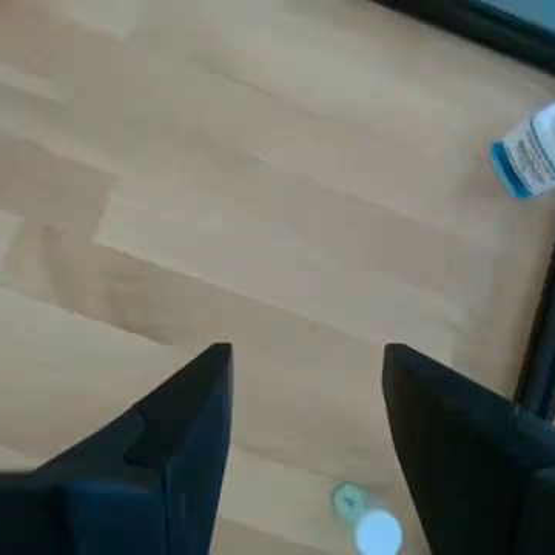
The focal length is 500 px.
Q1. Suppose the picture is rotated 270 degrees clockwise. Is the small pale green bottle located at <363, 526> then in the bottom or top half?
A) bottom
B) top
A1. B)

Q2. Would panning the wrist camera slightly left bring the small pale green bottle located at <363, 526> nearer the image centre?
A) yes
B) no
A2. B)

